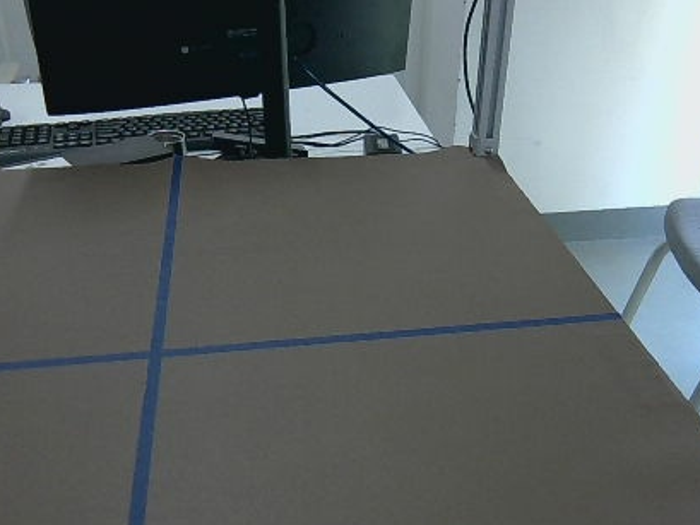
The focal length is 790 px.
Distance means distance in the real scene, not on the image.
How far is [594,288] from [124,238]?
469 mm

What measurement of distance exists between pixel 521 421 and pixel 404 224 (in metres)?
0.33

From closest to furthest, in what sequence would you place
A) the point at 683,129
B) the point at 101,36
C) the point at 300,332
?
the point at 300,332
the point at 101,36
the point at 683,129

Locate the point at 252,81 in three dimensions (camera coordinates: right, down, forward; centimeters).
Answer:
(-13.9, -25.9, 115.3)

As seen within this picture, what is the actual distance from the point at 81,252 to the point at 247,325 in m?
0.21

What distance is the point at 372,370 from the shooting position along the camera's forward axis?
0.63m

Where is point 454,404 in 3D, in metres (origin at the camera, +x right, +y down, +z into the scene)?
(0.079, 0.108, 0.591)

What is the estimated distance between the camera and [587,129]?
2574 mm

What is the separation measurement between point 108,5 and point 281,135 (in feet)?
0.87

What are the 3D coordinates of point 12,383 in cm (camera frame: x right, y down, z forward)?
(-25.5, 9.2, 61.0)

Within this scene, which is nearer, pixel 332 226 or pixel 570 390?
pixel 570 390

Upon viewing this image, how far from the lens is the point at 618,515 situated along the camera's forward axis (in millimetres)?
494

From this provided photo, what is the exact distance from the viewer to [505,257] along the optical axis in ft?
2.60

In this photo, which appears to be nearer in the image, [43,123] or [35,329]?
[35,329]

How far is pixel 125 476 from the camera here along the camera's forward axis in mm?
526

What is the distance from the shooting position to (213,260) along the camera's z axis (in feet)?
2.55

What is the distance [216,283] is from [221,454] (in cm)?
23.2

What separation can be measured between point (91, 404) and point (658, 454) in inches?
16.21

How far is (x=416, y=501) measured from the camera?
50.6cm

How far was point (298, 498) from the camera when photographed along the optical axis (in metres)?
0.51

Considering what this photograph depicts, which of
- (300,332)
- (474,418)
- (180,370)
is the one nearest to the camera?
(474,418)

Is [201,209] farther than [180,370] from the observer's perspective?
Yes

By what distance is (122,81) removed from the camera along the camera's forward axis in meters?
1.06
